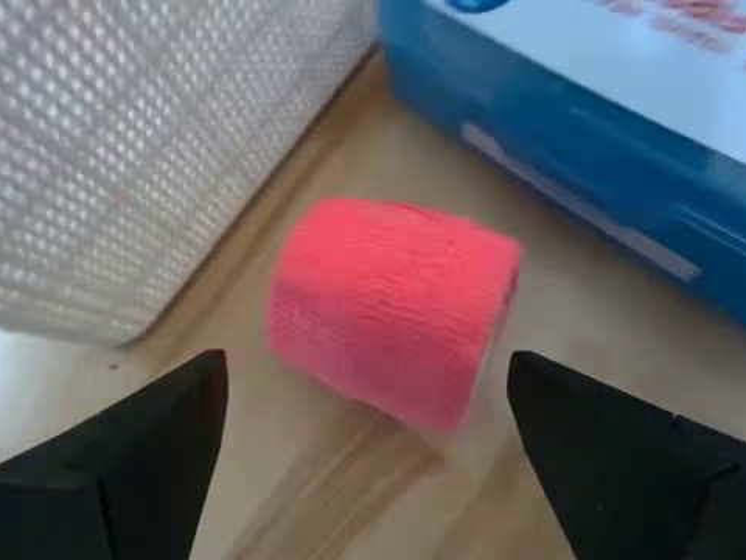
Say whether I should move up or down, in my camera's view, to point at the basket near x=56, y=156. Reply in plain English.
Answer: As shown by the wrist cam, the gripper reaches the basket in aim by moving up.
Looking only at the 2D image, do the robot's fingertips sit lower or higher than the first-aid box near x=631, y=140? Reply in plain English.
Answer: In the 2D image, the robot's fingertips appear lower than the first-aid box near x=631, y=140.
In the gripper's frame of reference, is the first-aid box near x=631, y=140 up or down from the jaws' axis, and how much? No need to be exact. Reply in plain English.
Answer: The up/down move of the end effector in its own frame that lines it up with the first-aid box near x=631, y=140 is 2 inches up.
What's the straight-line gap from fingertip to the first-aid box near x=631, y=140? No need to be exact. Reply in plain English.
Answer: The first-aid box is located 3 inches from the end effector's fingertips.
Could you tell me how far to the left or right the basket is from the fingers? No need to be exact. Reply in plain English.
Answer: With respect to the gripper tips, the lateral displacement of the basket is 3 inches left.
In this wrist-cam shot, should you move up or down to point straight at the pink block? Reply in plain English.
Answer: To point right at the pink block, the image-frame shift for the gripper is up.
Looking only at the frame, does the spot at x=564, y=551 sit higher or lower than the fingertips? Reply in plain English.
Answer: In the frame, the spot at x=564, y=551 appears lower than the fingertips.
